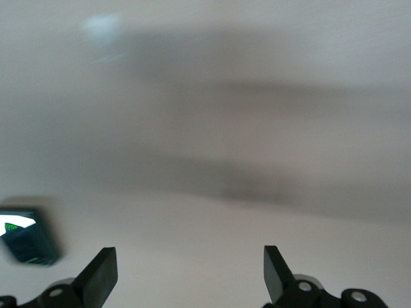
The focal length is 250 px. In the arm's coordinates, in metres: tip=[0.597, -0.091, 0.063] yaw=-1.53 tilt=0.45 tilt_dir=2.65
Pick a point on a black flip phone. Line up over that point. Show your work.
Black flip phone: at (27, 237)
Spot straight below the gripper: (213, 190)
Gap right in the image ~ -0.231 m
Gap up in the image ~ -0.091 m
Image right, in the arm's axes = (cos(yaw), sin(yaw)) = (cos(-1.53), sin(-1.53)) = (0.041, -0.999)
Image up, in the arm's axes = (-sin(yaw), cos(yaw)) = (0.999, 0.041)
Move = gap right * image right + gap up * image up = -0.231 * (0.041, -0.999) + (-0.091) * (0.999, 0.041) = (-0.100, 0.227) m
Target = tip + move = (0.597, -0.091) + (-0.100, 0.227) = (0.497, 0.136) m
Length of the move = sqrt((-0.100)**2 + 0.227**2) = 0.248 m
Already lined up (within 0.02 m)? 0.248 >= 0.02, so no
